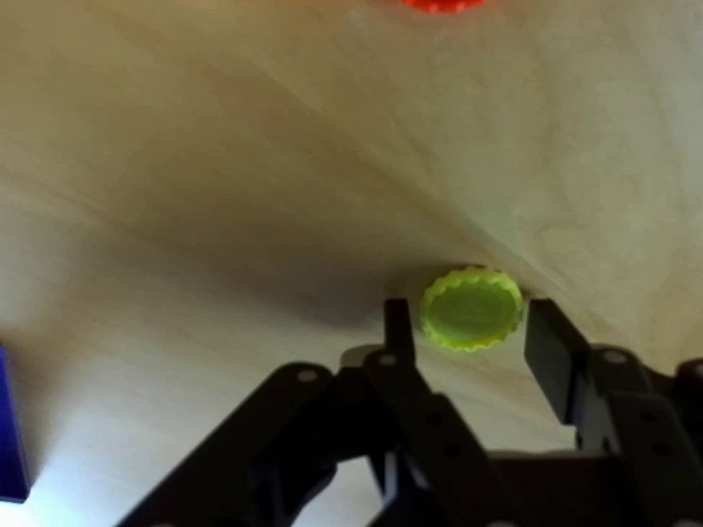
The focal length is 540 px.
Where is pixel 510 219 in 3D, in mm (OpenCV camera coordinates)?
(45, -12, 149)

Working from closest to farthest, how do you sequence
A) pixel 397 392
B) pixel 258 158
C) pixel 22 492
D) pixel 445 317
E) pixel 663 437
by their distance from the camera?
pixel 663 437
pixel 397 392
pixel 258 158
pixel 445 317
pixel 22 492

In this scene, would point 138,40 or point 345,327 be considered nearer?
point 138,40

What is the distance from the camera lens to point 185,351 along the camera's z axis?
18.6 cm

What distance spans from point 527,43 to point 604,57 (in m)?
0.018

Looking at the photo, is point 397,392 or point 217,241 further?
point 217,241

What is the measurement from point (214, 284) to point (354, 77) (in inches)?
3.05

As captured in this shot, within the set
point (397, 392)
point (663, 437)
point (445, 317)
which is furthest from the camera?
point (445, 317)

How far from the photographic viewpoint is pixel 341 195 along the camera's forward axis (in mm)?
146

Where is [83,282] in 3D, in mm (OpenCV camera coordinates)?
(-81, 6, 167)

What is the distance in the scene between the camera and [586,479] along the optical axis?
8.8 centimetres

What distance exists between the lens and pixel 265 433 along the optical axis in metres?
0.099

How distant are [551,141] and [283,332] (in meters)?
0.102

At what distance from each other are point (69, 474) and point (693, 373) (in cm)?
24.4

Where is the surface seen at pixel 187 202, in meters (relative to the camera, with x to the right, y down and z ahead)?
(-0.044, -0.017, 0.148)

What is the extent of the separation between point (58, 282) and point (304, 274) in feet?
0.245

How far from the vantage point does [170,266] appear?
0.532 ft

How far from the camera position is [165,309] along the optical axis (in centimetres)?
17.4

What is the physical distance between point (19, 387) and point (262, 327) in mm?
96

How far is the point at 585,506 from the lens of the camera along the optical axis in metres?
0.082

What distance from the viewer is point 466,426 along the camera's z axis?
9.3 centimetres

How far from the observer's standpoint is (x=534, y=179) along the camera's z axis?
141 mm
